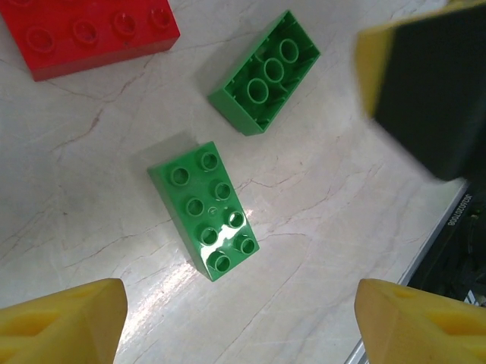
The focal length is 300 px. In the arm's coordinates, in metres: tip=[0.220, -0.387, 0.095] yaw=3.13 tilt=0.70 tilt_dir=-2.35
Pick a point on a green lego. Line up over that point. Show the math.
Green lego: at (193, 183)
Going straight down, the gripper lands at: (169, 253)
Gap right in the image: about 0.005 m
Gap up in the image: about 0.036 m
Image right, in the arm's axes = (cos(yaw), sin(yaw)) = (cos(3.13), sin(3.13)) = (-1.000, 0.012)
Image up, in the arm's axes = (-sin(yaw), cos(yaw)) = (-0.012, -1.000)
Move = gap right * image right + gap up * image up = 0.005 * (-1.000, 0.012) + 0.036 * (-0.012, -1.000) = (-0.005, -0.036) m
Goal = tip + move = (0.220, -0.387) + (-0.005, -0.036) = (0.215, -0.423) m
Length of the move = sqrt((-0.005)^2 + (-0.036)^2) = 0.036 m
Already lined up (within 0.02 m)? 0.036 >= 0.02, so no
